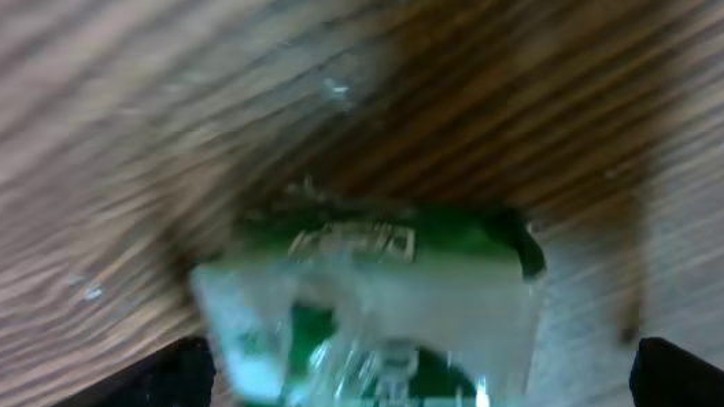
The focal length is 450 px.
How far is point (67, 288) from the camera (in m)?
0.10
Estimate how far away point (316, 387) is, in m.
0.07
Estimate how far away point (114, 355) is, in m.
0.11
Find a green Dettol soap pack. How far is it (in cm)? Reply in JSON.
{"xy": [369, 300], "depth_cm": 6.8}
